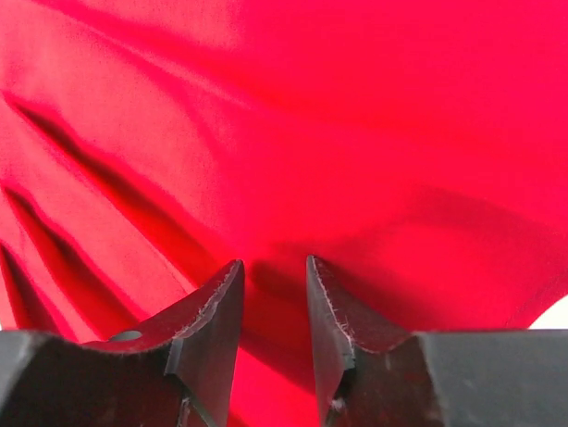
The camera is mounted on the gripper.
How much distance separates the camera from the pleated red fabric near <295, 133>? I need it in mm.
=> The depth is 143 millimetres.
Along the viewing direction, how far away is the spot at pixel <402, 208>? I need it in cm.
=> Close to 13.4 centimetres.
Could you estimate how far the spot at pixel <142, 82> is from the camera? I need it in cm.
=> That's 16.7 centimetres.
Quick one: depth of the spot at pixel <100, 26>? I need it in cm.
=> 16.6 centimetres, roughly.
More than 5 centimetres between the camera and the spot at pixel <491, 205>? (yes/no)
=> Yes.
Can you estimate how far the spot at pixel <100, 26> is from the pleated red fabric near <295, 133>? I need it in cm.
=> It comes to 10.6 centimetres.
